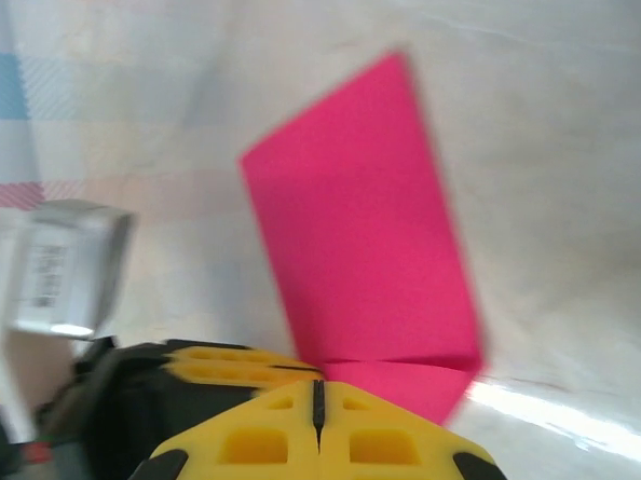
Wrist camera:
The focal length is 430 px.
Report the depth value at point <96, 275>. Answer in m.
approximately 0.137 m

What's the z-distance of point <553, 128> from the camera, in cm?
approximately 10.3 cm

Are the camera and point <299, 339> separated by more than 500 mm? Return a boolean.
false

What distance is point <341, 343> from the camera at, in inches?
approximately 6.8 in

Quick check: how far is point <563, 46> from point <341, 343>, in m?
approximately 0.123 m

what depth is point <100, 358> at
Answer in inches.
approximately 7.2 in

